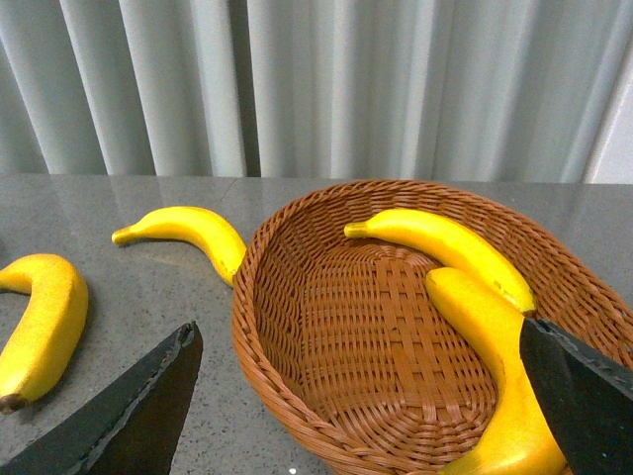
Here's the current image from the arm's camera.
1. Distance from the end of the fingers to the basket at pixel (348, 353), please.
About 200 millimetres straight-line.
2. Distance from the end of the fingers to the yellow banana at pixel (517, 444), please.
About 143 millimetres straight-line.
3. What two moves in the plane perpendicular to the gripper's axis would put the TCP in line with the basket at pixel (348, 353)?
The sideways and vertical offset from the gripper's axis to the basket at pixel (348, 353) is 15 millimetres to the right and 147 millimetres down.
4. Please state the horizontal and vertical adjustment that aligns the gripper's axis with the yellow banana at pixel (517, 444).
It's 88 millimetres to the right and 107 millimetres down in the gripper's frame.
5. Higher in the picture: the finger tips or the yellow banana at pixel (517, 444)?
The finger tips are higher in the picture.
